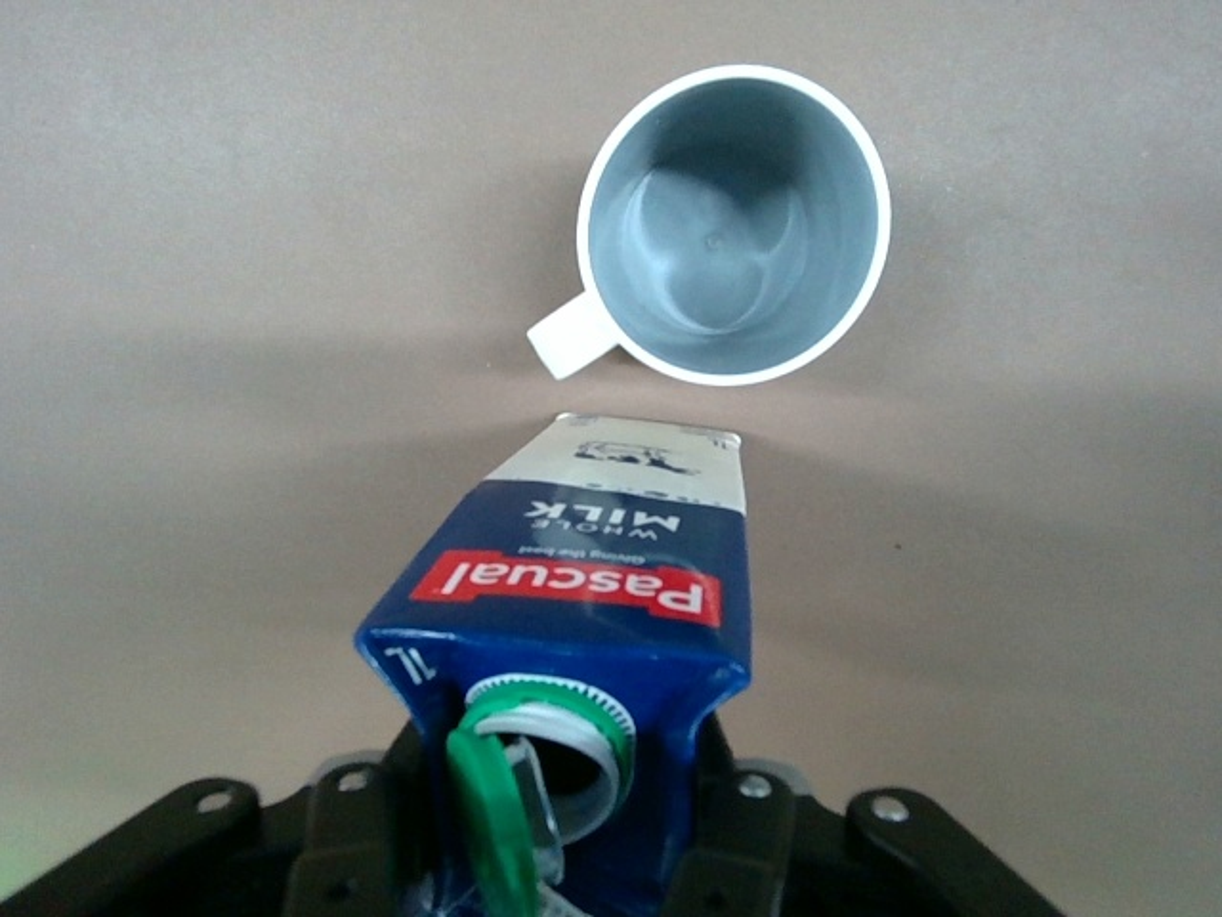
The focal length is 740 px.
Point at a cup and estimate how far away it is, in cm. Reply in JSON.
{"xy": [736, 209], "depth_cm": 27.9}
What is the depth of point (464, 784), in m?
0.112
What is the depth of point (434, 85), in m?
0.279
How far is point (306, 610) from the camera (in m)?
0.344
